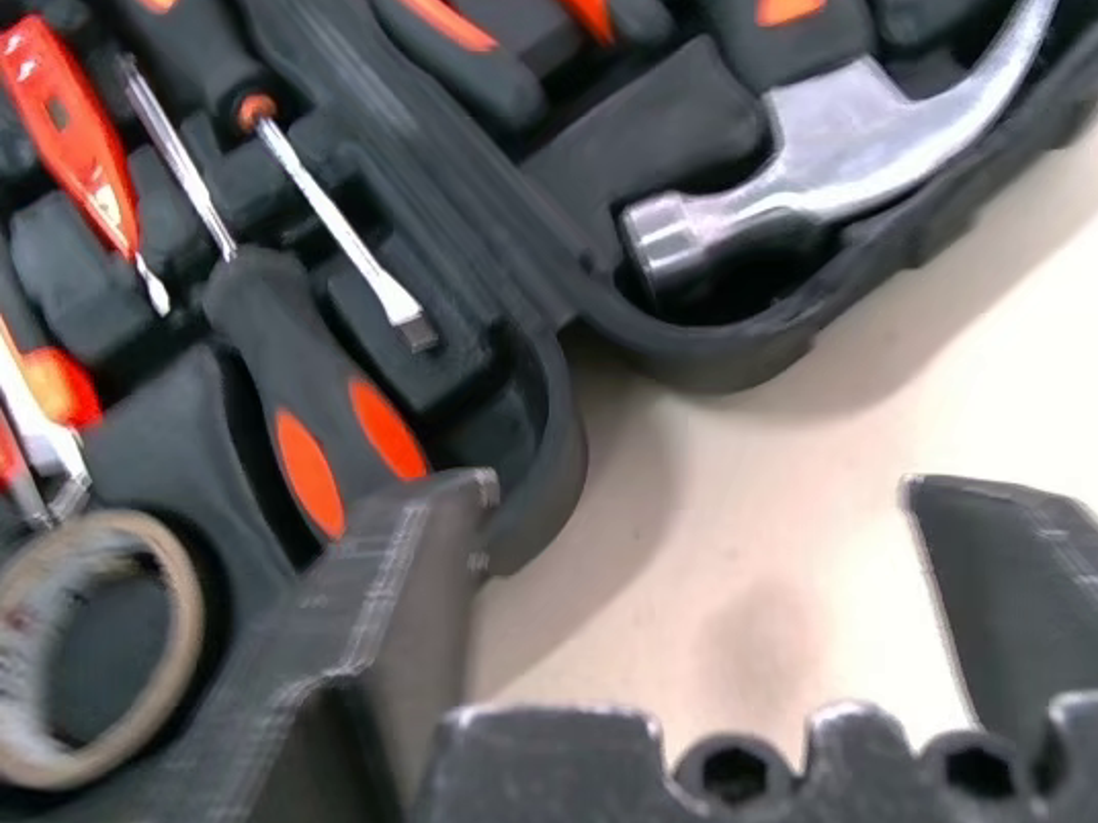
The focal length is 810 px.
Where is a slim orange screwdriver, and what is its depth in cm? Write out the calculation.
Location: (56, 103)
Edge pixels: (61, 184), (123, 151)
Span in the image = √((123 − 61)² + (184 − 151)²) = 70 px
Real span ≈ 1.6 cm
Depth = focal length × real span / span in the image = 810 × 1.6 / 70 = 18.5 cm
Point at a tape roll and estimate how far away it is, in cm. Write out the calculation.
Location: (103, 547)
Edge pixels: (102, 512), (102, 776)
Span in the image = 776 − 512 = 264 px
Real span ≈ 4.9 cm
Depth = focal length × real span / span in the image = 810 × 4.9 / 264 = 15.0 cm
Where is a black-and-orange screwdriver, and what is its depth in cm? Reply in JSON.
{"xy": [343, 445], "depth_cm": 15.1}
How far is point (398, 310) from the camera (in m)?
0.168
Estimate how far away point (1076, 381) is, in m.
0.162
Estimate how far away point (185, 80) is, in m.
0.205
